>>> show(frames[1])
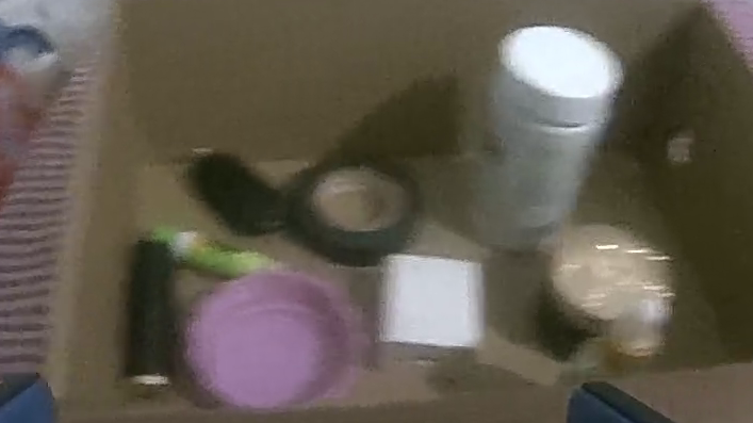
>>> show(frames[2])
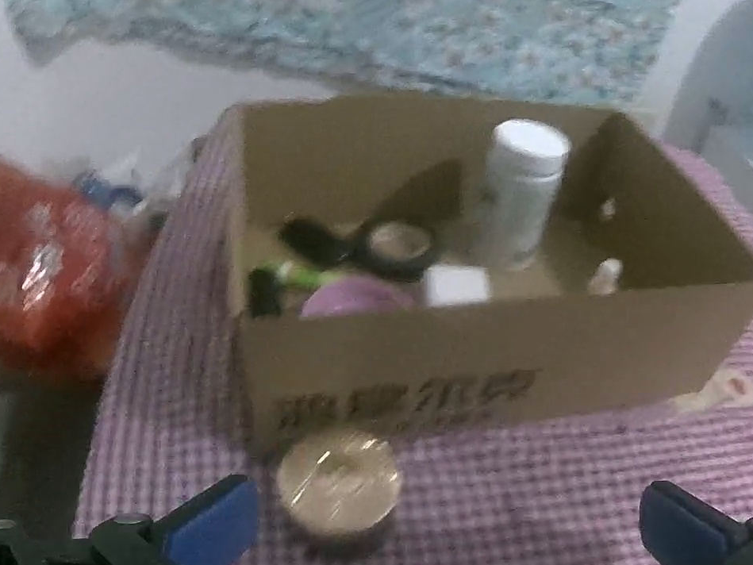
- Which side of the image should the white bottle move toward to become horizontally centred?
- left
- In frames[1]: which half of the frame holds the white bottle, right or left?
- right
